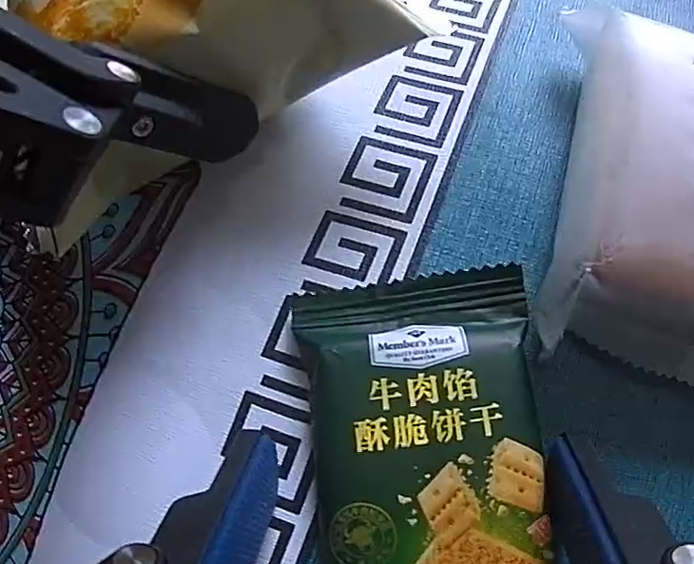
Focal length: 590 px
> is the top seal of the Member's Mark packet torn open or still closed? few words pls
still closed
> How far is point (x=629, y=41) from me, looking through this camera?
12.6 centimetres
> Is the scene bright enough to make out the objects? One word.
Yes
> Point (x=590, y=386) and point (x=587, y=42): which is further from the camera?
point (x=587, y=42)
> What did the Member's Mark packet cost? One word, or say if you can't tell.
Unknown
